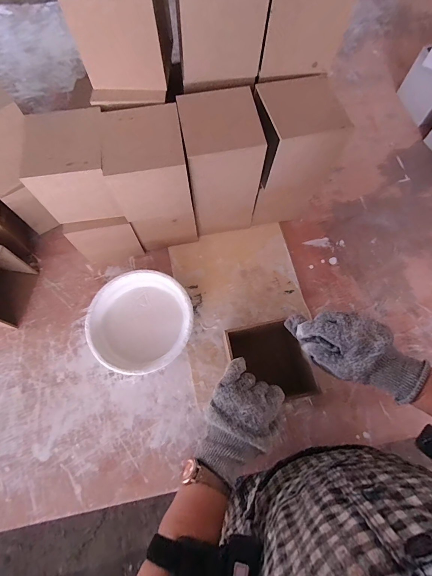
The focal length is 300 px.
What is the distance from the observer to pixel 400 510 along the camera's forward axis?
204 mm

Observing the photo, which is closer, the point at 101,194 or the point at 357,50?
the point at 101,194

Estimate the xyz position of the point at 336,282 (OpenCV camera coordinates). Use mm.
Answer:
(230, -11, 571)

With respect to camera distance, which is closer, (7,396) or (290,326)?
(290,326)

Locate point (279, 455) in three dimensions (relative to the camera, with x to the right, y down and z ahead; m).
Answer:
(0.099, 0.263, 0.468)

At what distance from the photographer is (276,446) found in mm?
475

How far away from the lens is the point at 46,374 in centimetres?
51.2

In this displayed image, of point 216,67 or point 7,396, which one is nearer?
point 216,67

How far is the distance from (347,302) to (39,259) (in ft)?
1.979

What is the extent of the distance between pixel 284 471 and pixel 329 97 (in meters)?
0.528

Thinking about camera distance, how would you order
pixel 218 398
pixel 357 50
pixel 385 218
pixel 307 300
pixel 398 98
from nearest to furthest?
pixel 218 398, pixel 307 300, pixel 385 218, pixel 398 98, pixel 357 50

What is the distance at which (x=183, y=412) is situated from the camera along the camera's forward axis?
0.492 meters

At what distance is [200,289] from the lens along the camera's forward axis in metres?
0.563

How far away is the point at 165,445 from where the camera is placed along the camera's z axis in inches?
18.76

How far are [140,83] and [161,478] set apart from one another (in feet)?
1.936

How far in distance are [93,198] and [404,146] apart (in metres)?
0.686

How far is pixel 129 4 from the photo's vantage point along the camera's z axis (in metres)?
0.343

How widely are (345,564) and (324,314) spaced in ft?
0.855

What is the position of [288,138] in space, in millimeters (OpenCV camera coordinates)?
(98, -203, 404)

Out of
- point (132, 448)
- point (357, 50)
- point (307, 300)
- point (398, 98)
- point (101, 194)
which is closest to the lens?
point (101, 194)

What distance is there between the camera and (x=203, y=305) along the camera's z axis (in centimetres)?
55.2

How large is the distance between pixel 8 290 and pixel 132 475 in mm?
370

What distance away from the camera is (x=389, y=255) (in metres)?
0.589
